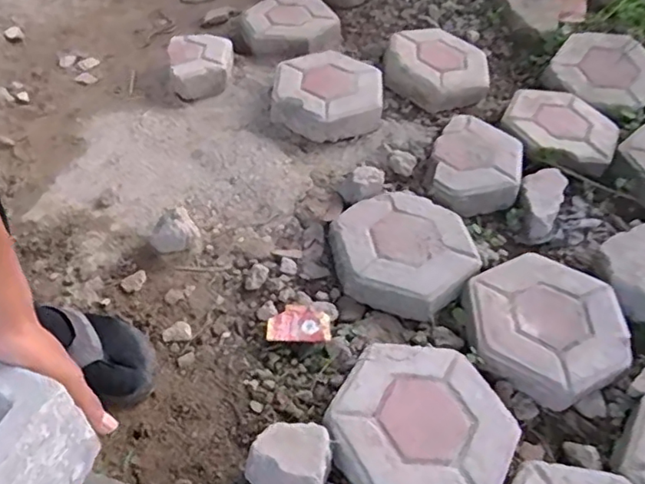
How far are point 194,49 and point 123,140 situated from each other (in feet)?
0.865

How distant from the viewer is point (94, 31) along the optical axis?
1.327m

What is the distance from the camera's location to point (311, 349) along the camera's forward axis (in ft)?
2.519

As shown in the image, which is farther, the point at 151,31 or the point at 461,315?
the point at 151,31

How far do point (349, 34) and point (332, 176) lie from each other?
50.7cm

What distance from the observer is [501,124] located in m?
1.109

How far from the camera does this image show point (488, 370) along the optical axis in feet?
2.532

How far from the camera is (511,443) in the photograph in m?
0.661

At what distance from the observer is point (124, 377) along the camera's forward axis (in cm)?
68.8

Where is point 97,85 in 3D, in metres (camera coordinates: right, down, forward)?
(-0.463, -0.322, 1.167)

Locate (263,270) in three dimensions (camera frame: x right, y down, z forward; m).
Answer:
(-0.087, 0.042, 0.844)

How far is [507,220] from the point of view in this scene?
0.987m

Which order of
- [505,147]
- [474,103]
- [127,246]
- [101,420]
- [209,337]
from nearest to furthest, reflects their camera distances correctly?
[101,420] < [209,337] < [127,246] < [505,147] < [474,103]

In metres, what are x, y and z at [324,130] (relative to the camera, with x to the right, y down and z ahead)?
(0.003, -0.197, 1.030)

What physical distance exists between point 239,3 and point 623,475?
1.271 metres

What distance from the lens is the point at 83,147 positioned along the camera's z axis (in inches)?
40.17

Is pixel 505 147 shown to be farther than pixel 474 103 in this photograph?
No

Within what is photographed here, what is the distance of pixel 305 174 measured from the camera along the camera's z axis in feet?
3.200

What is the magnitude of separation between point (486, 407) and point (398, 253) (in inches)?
9.77

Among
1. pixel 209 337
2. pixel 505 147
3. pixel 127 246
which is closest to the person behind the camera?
pixel 209 337

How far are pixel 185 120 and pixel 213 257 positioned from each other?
34.6cm

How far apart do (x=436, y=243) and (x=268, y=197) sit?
0.283 meters

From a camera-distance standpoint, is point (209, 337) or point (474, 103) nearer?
point (209, 337)
